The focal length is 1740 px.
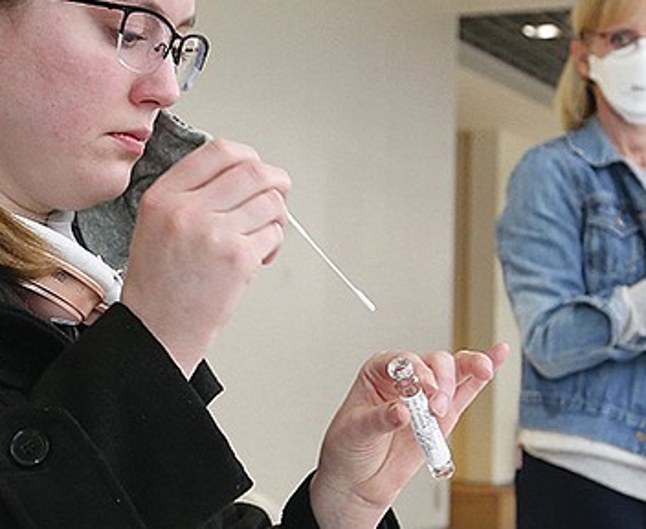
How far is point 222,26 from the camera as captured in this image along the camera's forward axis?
221 inches

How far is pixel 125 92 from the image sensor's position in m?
1.18

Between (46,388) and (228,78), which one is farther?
(228,78)

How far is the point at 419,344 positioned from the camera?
7.51m

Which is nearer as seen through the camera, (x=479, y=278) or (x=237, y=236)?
(x=237, y=236)

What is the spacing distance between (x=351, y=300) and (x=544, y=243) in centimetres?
375

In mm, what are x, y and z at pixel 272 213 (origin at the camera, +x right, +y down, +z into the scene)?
(-30, -30, 1029)

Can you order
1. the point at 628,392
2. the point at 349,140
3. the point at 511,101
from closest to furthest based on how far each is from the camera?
the point at 628,392 < the point at 349,140 < the point at 511,101

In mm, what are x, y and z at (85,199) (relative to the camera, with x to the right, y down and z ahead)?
(-165, -45, 1204)

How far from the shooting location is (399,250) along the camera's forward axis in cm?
727

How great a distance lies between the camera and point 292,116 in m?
6.21

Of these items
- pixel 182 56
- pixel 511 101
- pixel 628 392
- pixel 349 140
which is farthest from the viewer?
pixel 511 101

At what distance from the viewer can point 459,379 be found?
1.24 m

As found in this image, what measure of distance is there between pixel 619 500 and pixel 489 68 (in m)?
7.37

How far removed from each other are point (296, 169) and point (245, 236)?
5.22 metres

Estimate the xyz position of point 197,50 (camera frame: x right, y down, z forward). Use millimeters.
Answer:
(-91, -155, 1265)

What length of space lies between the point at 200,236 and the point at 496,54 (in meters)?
8.92

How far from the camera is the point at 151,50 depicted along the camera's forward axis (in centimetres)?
118

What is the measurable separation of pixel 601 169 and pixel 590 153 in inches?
1.3

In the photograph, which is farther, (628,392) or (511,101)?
(511,101)

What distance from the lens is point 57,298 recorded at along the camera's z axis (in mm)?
1181

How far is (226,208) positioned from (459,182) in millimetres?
10567

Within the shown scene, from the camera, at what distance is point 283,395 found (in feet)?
19.7
